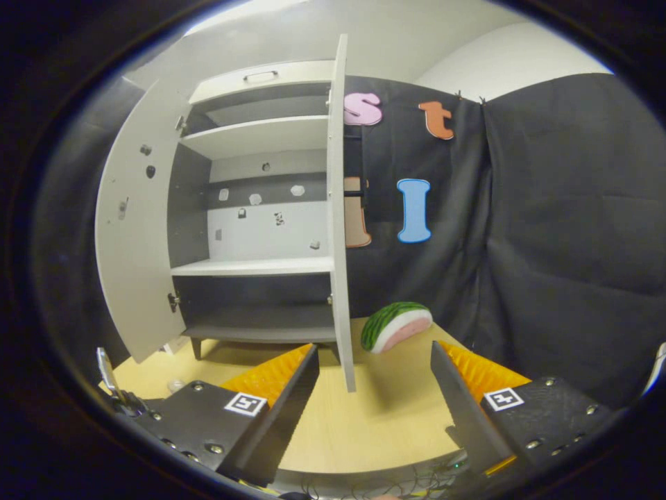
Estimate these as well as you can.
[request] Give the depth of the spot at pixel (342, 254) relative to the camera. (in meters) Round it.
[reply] 0.29 m
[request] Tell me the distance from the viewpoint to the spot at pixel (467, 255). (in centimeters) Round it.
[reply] 90 cm
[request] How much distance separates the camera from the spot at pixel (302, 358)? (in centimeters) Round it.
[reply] 13 cm
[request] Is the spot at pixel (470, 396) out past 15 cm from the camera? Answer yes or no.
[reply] no
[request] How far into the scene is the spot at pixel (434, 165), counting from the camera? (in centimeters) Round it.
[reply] 83 cm
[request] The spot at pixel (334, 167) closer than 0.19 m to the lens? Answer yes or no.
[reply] no
